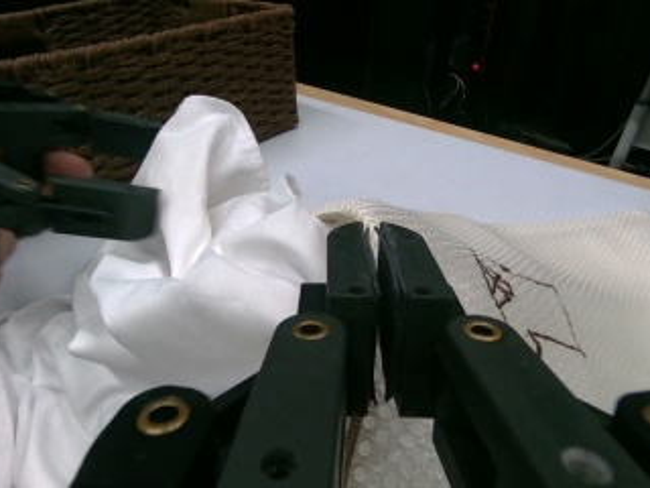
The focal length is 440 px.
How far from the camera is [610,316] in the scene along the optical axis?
0.842 feet

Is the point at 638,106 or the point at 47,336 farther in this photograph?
the point at 638,106

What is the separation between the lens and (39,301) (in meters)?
0.28

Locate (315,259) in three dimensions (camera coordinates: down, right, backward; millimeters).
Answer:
(5, -3, -155)

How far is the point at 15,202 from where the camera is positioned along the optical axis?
177 millimetres

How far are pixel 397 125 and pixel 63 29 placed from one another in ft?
1.33

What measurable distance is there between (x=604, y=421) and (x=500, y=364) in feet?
0.05

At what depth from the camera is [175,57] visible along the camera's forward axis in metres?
0.36

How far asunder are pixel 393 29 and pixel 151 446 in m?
1.57

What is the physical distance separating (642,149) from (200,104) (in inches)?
64.21

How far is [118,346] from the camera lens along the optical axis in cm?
17.4

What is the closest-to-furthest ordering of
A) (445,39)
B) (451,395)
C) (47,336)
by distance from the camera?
(451,395)
(47,336)
(445,39)

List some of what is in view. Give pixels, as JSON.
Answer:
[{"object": "mesh bag", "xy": [612, 306]}]

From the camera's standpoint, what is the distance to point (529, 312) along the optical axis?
0.26 meters

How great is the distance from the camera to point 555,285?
277mm

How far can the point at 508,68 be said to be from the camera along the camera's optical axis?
4.918 feet

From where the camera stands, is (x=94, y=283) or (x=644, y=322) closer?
(x=94, y=283)

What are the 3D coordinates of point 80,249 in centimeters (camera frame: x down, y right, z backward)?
(0.4, -17.9, -32.5)
